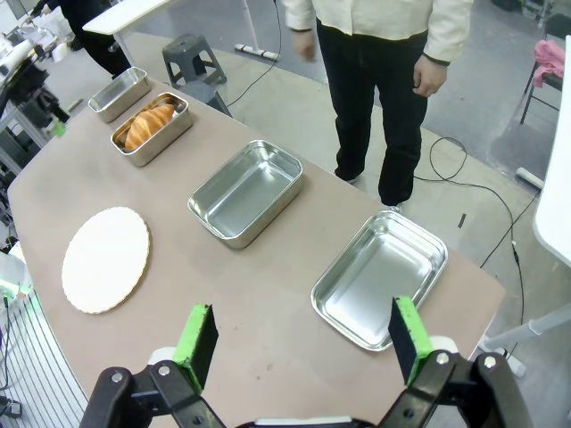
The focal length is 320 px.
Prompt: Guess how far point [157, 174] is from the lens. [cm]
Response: About 65.0 cm.

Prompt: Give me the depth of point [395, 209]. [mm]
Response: About 1509 mm.

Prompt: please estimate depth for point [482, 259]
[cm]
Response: About 130.5 cm.

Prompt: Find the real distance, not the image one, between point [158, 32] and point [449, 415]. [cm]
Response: About 415.3 cm.

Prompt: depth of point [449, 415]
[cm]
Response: About 104.1 cm.

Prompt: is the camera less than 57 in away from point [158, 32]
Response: No.

